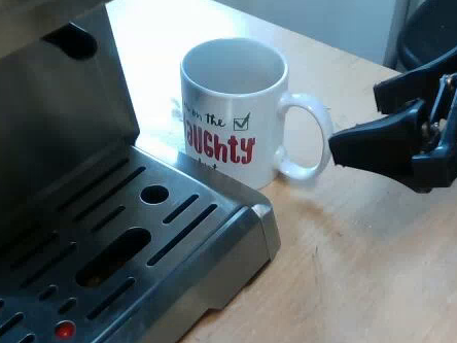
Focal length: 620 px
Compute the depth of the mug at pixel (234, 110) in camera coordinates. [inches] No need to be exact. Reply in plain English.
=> The camera is separated from the mug at pixel (234, 110) by 17 inches.
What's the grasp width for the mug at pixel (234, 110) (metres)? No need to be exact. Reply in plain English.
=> Edge to edge, the mug at pixel (234, 110) spans 0.11 metres.
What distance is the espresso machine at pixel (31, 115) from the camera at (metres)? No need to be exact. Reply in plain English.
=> The espresso machine at pixel (31, 115) appears at a camera distance of 0.37 metres.
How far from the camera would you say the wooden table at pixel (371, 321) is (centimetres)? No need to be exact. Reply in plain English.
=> The estimated depth of the wooden table at pixel (371, 321) from the camera is 42 centimetres.
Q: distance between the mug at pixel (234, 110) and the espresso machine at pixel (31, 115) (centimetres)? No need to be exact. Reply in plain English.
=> Taking depth into account, the mug at pixel (234, 110) and the espresso machine at pixel (31, 115) are 14 centimetres apart.
